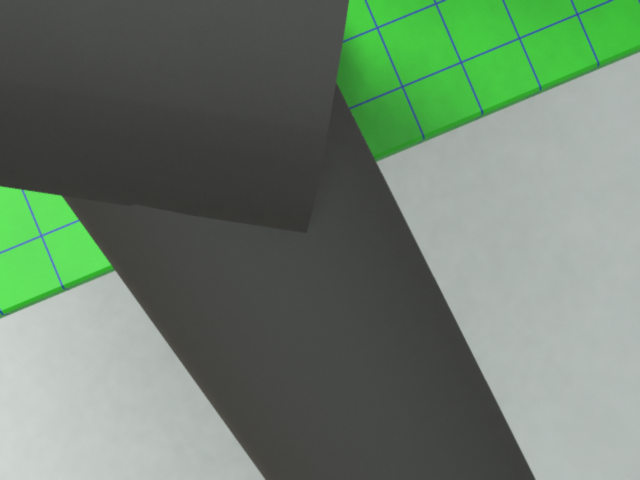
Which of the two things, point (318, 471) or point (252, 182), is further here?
point (318, 471)

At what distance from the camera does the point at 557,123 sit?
1.675 metres

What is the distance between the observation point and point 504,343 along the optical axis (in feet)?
5.431

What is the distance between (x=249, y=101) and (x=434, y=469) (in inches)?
6.34

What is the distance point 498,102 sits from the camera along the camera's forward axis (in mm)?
773

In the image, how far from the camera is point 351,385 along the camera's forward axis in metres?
0.374

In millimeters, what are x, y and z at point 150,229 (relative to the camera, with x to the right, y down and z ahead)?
(-42, -3, 332)

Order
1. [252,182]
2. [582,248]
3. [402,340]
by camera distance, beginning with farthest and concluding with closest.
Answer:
1. [582,248]
2. [402,340]
3. [252,182]

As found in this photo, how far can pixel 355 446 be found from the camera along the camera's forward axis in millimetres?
388

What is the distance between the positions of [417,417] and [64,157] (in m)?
0.142

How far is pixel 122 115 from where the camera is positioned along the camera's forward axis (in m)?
0.293

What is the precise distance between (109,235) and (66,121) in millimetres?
53

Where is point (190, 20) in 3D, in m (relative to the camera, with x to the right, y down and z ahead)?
(-0.027, -0.047, 0.283)

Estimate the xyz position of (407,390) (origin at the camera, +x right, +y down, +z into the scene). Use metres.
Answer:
(0.025, 0.044, 0.385)

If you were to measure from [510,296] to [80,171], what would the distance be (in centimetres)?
138.5

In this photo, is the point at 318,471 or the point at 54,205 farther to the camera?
the point at 54,205

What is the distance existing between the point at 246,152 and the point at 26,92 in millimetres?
50

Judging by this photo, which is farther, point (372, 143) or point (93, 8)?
point (372, 143)

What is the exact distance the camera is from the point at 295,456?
39.4 cm

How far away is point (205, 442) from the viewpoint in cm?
162.9

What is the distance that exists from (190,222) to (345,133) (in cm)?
5.0

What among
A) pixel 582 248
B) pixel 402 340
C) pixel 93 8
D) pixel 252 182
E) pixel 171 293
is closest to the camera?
pixel 93 8

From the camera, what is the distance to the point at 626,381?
166.0 centimetres
